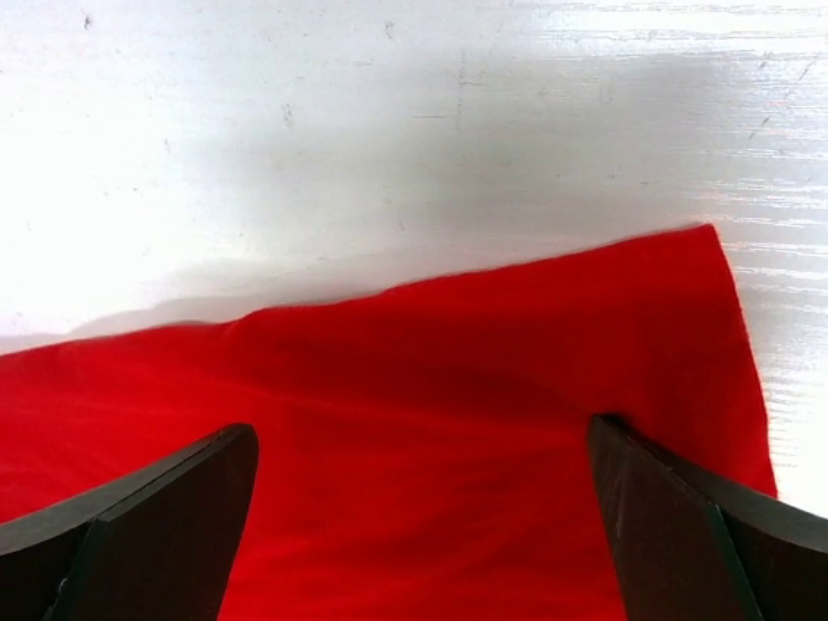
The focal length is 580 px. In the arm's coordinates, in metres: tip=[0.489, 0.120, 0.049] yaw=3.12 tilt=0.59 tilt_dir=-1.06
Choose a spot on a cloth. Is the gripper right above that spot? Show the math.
Cloth: at (425, 562)
Where the gripper would land: (439, 410)
Gap right in the image: about -0.007 m
Gap up in the image: about -0.057 m
Image right, in the arm's axes = (cos(yaw), sin(yaw)) = (cos(3.12), sin(3.12)) = (-1.000, 0.022)
Image up, in the arm's axes = (-sin(yaw), cos(yaw)) = (-0.022, -1.000)
Move = gap right * image right + gap up * image up = -0.007 * (-1.000, 0.022) + (-0.057) * (-0.022, -1.000) = (0.008, 0.057) m
New position = tip + move = (0.489, 0.120) + (0.008, 0.057) = (0.497, 0.177) m
Length of the move = sqrt(0.008^2 + 0.057^2) = 0.058 m
Lined up (within 0.02 m)? 0.058 >= 0.02, so no
